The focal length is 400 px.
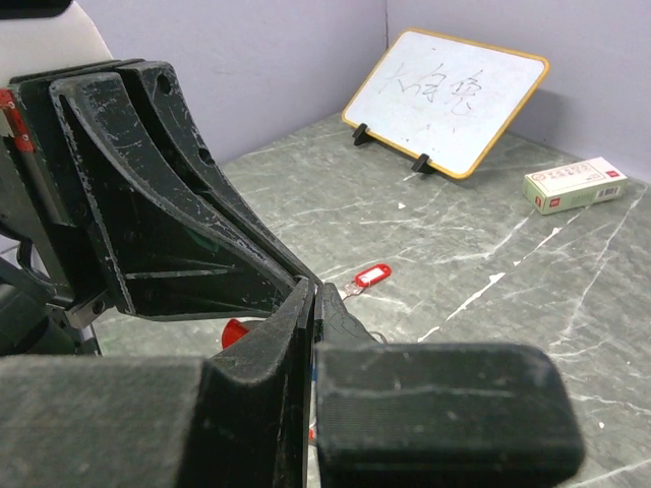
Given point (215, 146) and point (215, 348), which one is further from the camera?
point (215, 146)

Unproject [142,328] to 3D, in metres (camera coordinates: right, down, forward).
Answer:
(-0.232, 0.107, 0.485)

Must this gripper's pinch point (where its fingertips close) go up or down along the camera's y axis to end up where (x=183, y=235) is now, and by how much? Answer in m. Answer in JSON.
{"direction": "up", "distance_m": 0.019}

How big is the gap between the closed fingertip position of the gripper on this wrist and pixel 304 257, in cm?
39.1

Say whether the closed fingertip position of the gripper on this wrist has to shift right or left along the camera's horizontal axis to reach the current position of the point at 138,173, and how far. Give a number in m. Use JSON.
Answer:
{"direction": "left", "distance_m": 0.066}

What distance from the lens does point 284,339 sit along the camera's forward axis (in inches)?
3.51

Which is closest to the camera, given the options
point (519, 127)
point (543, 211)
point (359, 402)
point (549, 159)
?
point (359, 402)

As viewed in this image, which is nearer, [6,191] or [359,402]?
[359,402]

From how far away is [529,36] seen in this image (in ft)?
2.027

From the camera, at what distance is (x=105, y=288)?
0.562 ft

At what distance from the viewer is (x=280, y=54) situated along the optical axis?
731 millimetres

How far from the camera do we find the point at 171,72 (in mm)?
163

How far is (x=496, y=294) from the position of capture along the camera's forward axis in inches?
17.89

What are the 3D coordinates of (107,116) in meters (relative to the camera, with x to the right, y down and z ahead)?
(-0.077, -0.043, 0.135)

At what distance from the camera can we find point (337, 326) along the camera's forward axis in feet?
0.317

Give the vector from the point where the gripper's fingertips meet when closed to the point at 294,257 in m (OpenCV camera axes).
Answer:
(-0.014, -0.010, 0.025)

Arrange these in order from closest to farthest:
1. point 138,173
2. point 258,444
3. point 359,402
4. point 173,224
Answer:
point 359,402 < point 258,444 < point 138,173 < point 173,224

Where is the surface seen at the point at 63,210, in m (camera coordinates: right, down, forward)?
(-0.096, -0.011, 0.141)

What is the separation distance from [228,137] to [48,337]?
0.459m

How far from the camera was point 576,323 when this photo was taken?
16.30 inches

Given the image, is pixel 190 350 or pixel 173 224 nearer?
pixel 173 224

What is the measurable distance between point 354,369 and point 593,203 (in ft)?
2.032

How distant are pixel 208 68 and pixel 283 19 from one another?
16.3 cm

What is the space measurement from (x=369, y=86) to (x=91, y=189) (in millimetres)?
678

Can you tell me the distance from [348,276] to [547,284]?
232mm

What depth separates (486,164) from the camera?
0.641 meters

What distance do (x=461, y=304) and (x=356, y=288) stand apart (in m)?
0.122
